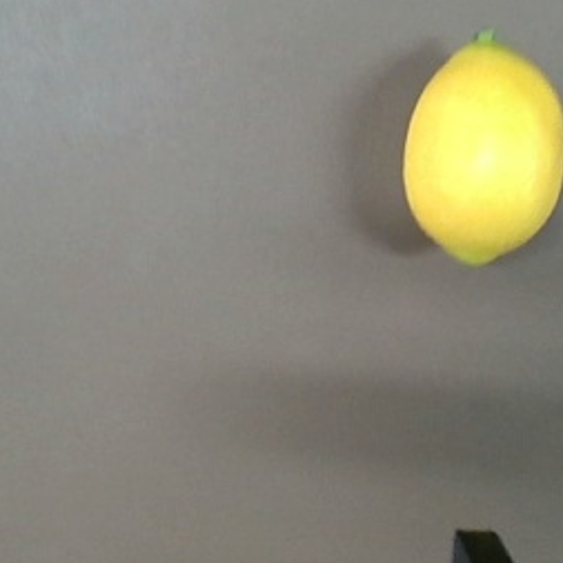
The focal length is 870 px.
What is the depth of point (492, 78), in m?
0.343
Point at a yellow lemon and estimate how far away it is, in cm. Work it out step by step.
Location: (486, 152)
Edges: (425, 235), (543, 76)
Size in the image = √((543 − 425)² + (235 − 76)²) = 198 px
Actual size ≈ 8.0 cm
Depth = focal length × actual size ÷ size in the image = 870 × 8.0 ÷ 198 = 35.2 cm
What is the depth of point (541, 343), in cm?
38.9
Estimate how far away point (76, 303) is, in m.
0.390
